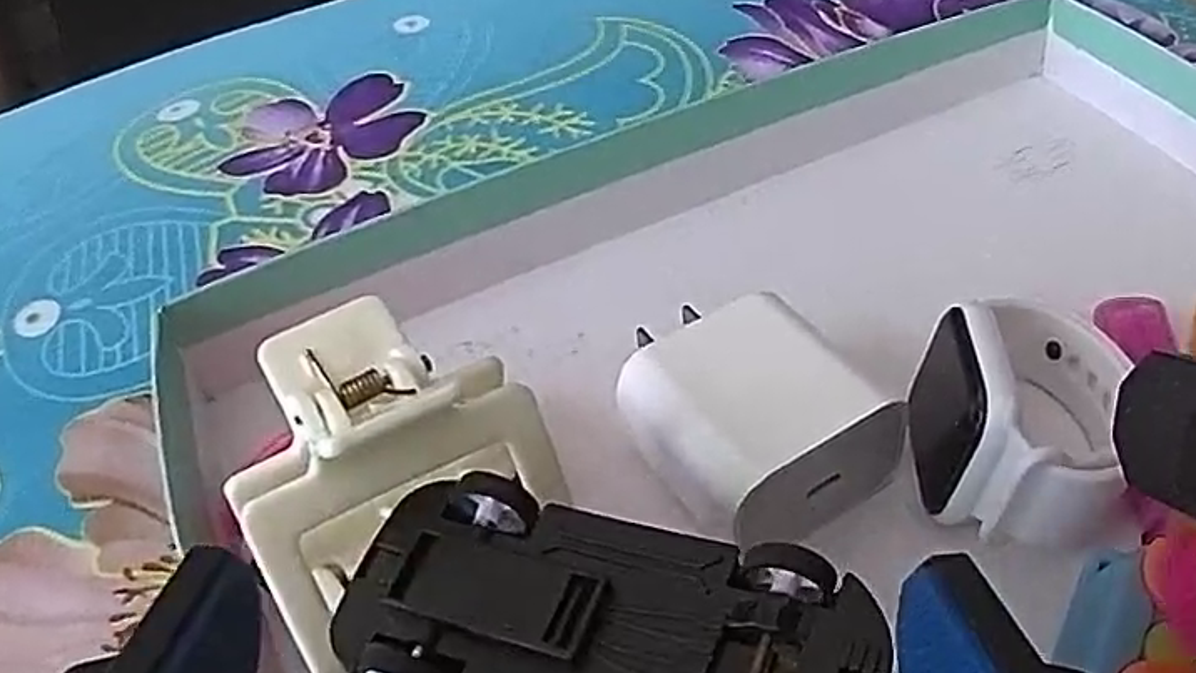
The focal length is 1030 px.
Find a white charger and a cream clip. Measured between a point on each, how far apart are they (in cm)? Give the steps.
White charger: pixel (754, 411), depth ≈ 18.8 cm
Cream clip: pixel (386, 445), depth ≈ 15.0 cm
Difference in the image plane ≈ 6.1 cm
Depth difference = 18.8 - 15.0 = 3.8 cm
Straight-line distance = √(difference in the image plane² + depth difference²) = √(6.1² + 3.8²) = 7.2 cm
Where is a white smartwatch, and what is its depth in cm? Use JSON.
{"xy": [1004, 428], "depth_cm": 17.0}
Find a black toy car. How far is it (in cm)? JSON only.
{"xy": [612, 653], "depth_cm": 12.5}
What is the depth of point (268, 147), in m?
0.321
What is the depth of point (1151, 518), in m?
0.175
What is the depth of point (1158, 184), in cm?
26.8
